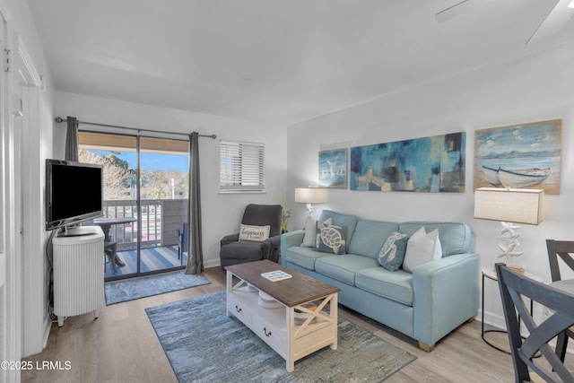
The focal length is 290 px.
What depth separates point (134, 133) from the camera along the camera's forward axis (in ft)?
13.2

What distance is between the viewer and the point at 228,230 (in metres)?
4.86

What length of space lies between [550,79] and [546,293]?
8.01ft

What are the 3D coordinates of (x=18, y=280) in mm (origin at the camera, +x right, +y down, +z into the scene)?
(-1613, 533, 1726)

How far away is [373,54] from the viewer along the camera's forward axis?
253cm

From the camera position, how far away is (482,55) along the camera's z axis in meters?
2.54

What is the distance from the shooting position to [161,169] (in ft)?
14.2

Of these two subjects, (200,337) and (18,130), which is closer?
(18,130)

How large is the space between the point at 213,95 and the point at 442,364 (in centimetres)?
364

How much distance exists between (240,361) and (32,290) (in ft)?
5.68

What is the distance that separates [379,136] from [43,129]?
11.7ft

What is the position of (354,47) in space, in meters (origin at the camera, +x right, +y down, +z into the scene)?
(0.57, -1.21, 2.42)

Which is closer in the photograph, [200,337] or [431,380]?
[431,380]

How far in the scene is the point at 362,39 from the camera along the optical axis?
229 cm

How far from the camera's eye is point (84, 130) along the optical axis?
12.2ft

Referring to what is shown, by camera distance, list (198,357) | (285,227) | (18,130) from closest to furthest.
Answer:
(18,130), (198,357), (285,227)

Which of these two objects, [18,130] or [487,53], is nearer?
[18,130]

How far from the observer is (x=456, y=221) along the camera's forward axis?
3.02 meters

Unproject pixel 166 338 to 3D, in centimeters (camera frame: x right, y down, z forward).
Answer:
(-105, 128, 251)

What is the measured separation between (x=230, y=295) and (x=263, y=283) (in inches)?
23.4

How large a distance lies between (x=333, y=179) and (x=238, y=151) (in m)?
1.74

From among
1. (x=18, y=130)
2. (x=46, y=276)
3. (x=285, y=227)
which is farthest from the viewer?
(x=285, y=227)

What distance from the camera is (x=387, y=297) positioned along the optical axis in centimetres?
256
